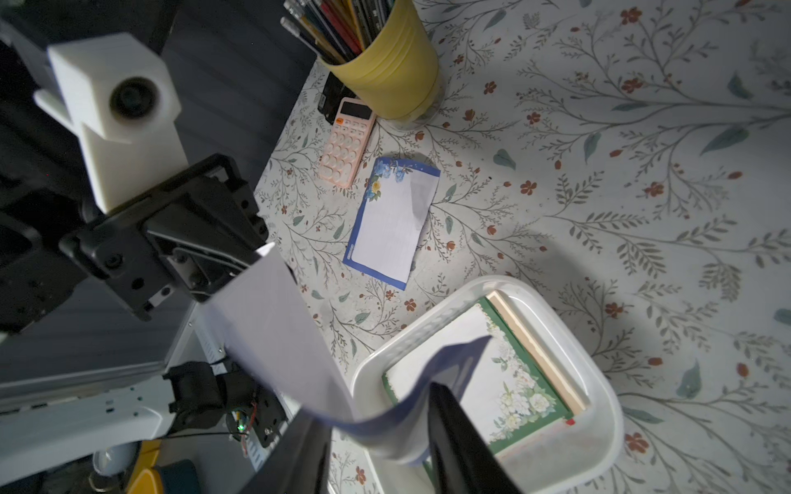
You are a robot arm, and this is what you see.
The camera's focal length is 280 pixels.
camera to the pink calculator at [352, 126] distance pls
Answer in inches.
18.7 in, roughly.
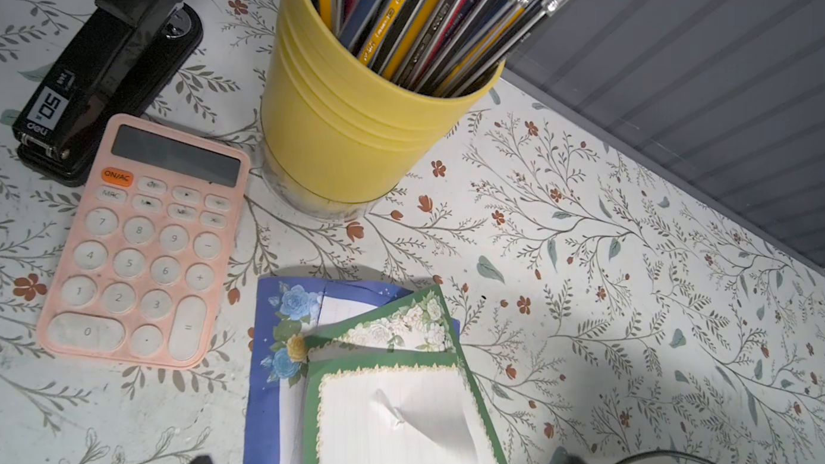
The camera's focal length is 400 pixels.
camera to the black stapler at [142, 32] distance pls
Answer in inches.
9.7 in, roughly.
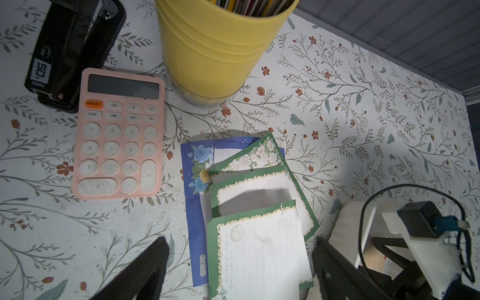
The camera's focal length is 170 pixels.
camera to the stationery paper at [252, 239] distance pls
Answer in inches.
8.4 in, roughly.
